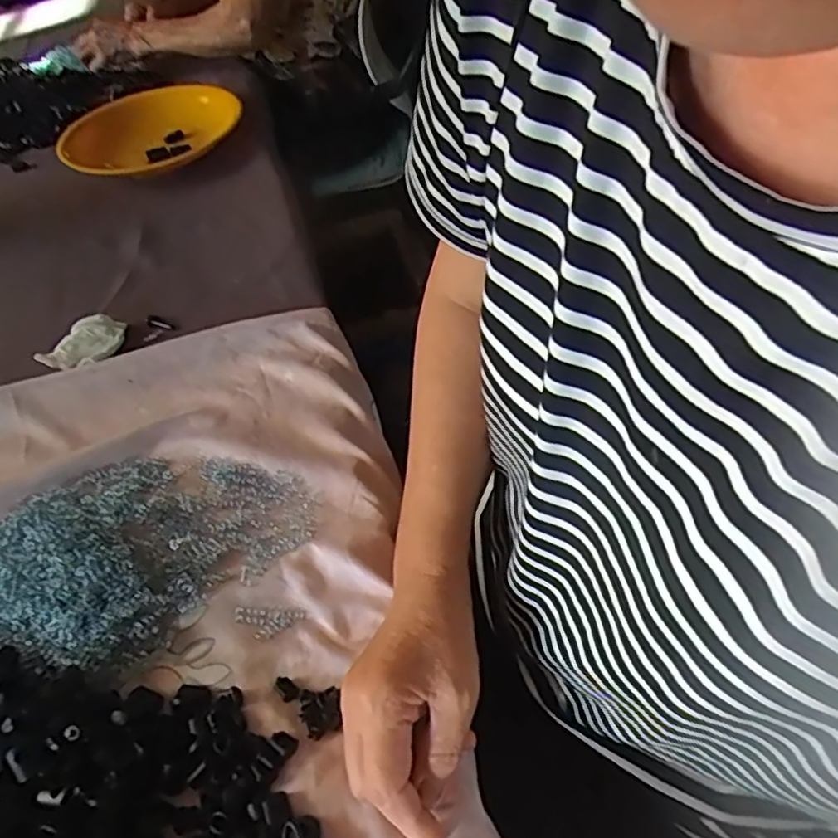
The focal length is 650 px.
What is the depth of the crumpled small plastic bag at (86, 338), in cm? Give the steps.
Edges: (33, 358), (127, 327)
Actual size ≈ 9.6 cm
Apparent size = √((127 − 33)² + (358 − 327)²) = 99 px
Distance = focal length × actual size ÷ apparent size = 650 × 9.6 ÷ 99 = 63.0 cm
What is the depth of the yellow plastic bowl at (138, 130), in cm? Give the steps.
Edges: (55, 154), (242, 107)
Actual size ≈ 26.7 cm
Apparent size = √((242 − 55)² + (154 − 107)²) = 193 px
Distance = focal length × actual size ÷ apparent size = 650 × 26.7 ÷ 193 = 89.9 cm
